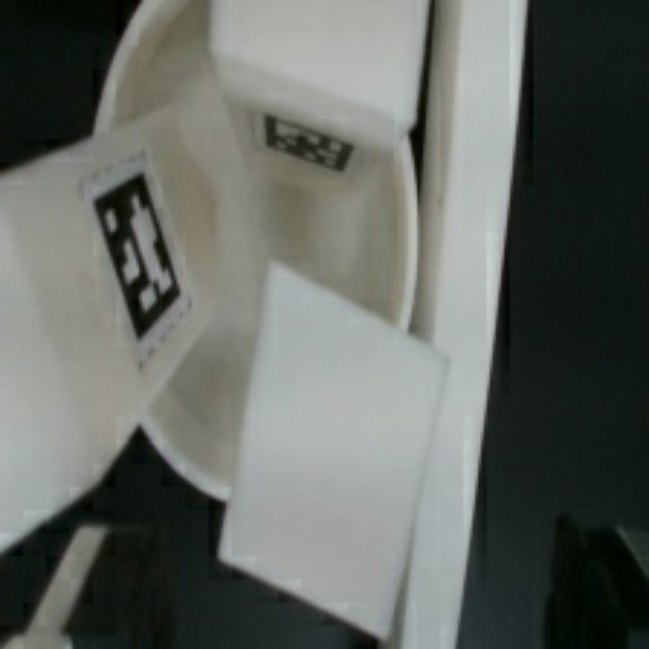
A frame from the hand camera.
What's the depth of the spot at x=465, y=128 in this frame? Use m. No need to be exact.
=> I'd say 0.14 m.
Based on this photo, what's the distance between the spot at x=157, y=128 and the spot at x=328, y=50? Use m. No need to be exact.
=> Roughly 0.07 m.
The spot at x=47, y=146 — depth? Use m. No need to be exact.
=> Close to 0.16 m.
Tell me if the spot at x=181, y=317 is nearer to the camera than 0.088 m.
=> No
whether the spot at x=328, y=50 is farther from the viewer than the spot at x=557, y=465
=> No
How far is the spot at x=157, y=128 from me, looking through this camera? Use m. No need to be exact.
=> Its depth is about 0.13 m.
What's the distance to the spot at x=404, y=68 from the camera position? Use m. No need to be exact.
=> 0.08 m or so.
Find the distance between the spot at x=47, y=146 and the spot at x=404, y=68. Use m. No need to be exact.
=> Around 0.14 m.
